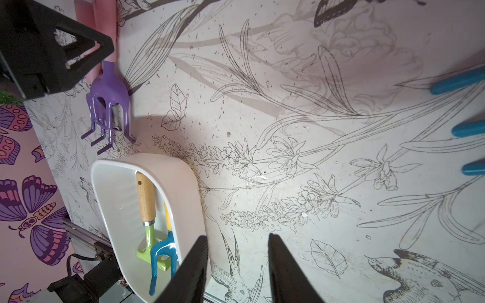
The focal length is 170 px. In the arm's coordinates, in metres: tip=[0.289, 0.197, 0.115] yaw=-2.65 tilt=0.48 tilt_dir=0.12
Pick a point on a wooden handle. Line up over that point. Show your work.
Wooden handle: pixel (145, 185)
Spot straight below the gripper: (282, 170)
Offset right in the picture ≈ -0.209 m
Offset up in the picture ≈ -0.057 m
Picture right, in the arm's axes = (cos(yaw), sin(yaw)) = (cos(-2.65), sin(-2.65)) = (-0.882, -0.472)
Picture up, in the arm's axes = (-sin(yaw), cos(yaw)) = (0.472, -0.882)
Move = offset right · picture right + offset up · picture up = -0.209 · (-0.882, -0.472) + (-0.057) · (0.472, -0.882) = (0.157, 0.149) m
New position = tip + move = (0.289, 0.197) + (0.157, 0.149) = (0.446, 0.346) m
Length of the move = √(0.157² + 0.149²) = 0.216 m
Lined up before moving (within 0.02 m)? 0.216 ≥ 0.02, so no
